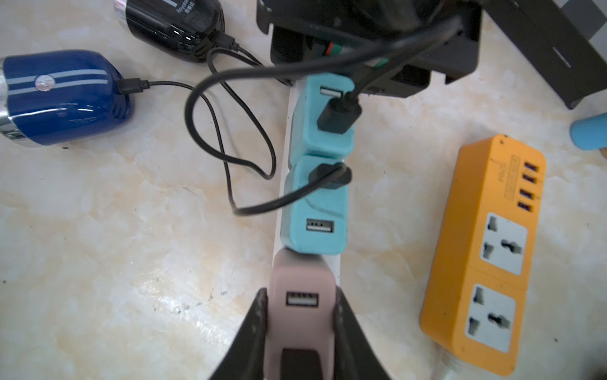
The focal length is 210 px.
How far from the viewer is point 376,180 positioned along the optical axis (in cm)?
18.3

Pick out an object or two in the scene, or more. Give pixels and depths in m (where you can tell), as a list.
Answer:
- white power strip (283, 171)
- blue electric shaver (61, 98): 0.133 m
- orange power strip (486, 256): 0.154 m
- pink adapter (301, 315): 0.079 m

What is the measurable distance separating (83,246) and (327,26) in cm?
20.4

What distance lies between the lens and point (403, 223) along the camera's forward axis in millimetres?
180

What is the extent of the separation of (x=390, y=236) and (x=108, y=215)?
0.718 ft

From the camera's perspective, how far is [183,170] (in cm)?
16.6

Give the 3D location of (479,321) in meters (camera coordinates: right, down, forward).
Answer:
(0.125, 0.088, 0.144)

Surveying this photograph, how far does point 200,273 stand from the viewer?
0.516 ft

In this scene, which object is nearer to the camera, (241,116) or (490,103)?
(241,116)

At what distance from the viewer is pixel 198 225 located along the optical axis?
6.37 inches

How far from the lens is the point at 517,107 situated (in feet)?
0.690

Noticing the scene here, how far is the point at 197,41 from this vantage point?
155mm

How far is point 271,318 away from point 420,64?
0.115 meters

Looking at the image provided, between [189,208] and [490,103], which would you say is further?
[490,103]

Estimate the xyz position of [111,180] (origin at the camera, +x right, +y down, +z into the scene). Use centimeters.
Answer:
(-13.9, -0.1, 16.0)

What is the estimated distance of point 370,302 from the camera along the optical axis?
0.167 m

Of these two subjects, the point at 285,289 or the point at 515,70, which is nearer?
the point at 285,289

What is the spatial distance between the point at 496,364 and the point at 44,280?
311 millimetres
